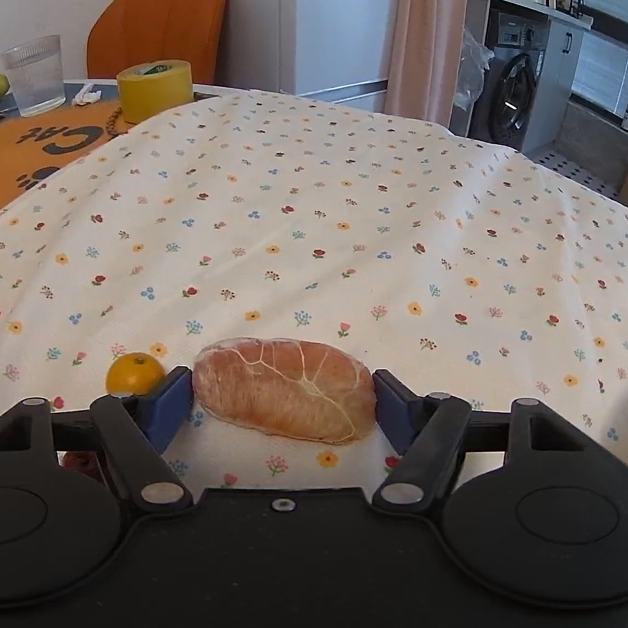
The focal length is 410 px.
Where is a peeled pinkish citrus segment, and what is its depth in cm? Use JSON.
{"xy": [288, 391], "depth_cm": 12.9}
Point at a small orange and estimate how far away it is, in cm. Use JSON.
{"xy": [135, 373], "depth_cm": 14.3}
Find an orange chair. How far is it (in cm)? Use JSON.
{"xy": [163, 22], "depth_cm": 85.3}
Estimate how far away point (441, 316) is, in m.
0.19
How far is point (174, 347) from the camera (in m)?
0.18
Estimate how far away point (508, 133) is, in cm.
152.8
